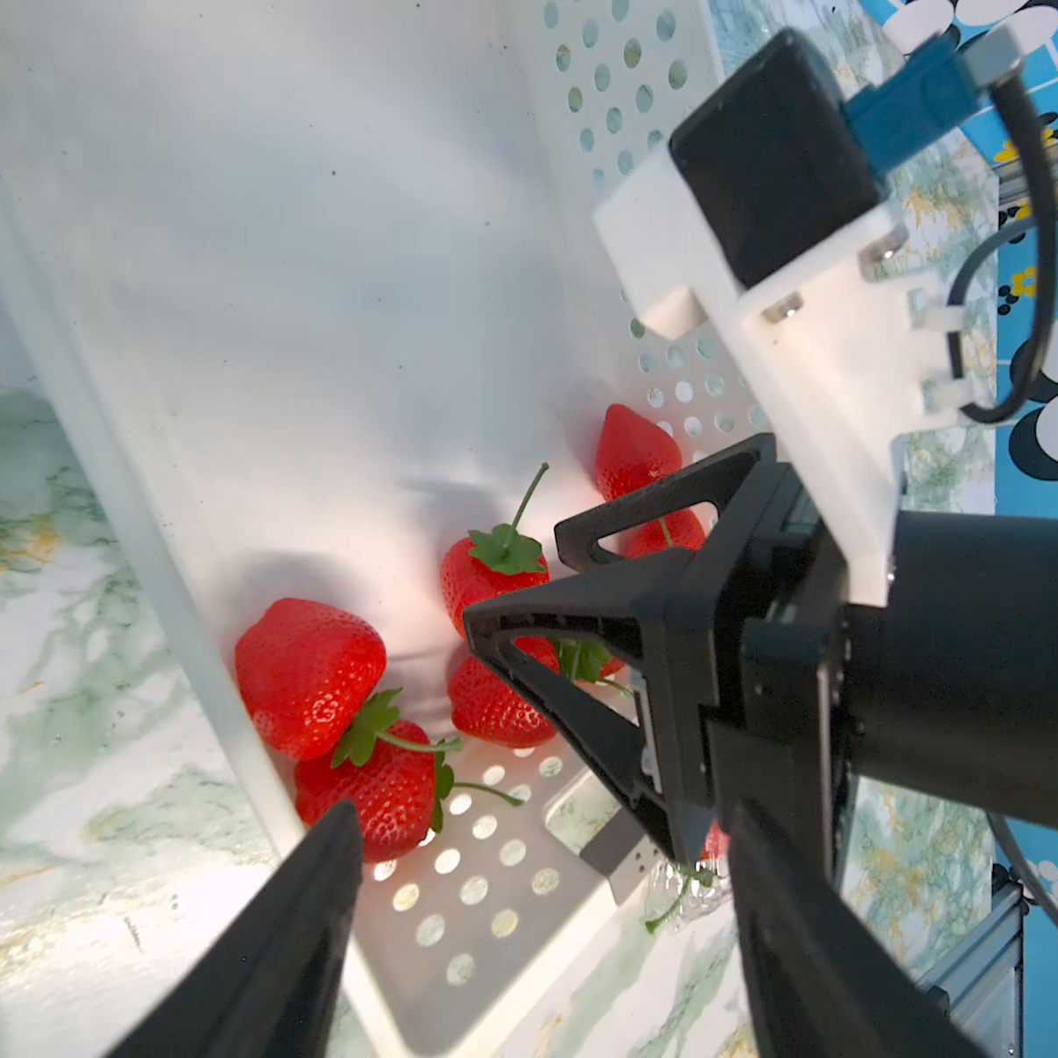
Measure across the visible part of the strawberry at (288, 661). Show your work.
Real span: about 4.3 cm
Edge pixels: (248, 629), (356, 714)
Span in pixels = sqrt((356 - 248)^2 + (714 - 629)^2) = 137 px
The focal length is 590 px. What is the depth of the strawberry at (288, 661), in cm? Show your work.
Depth = focal length * real span / span in pixels = 590 * 4.3 / 137 = 18.5 cm
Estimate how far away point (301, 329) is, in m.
0.20
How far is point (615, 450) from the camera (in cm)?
25.6
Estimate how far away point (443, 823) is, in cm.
20.2
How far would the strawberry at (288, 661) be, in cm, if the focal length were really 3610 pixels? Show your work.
Depth = focal length * real span / span in pixels = 3610 * 4.3 / 137 = 113.3 cm
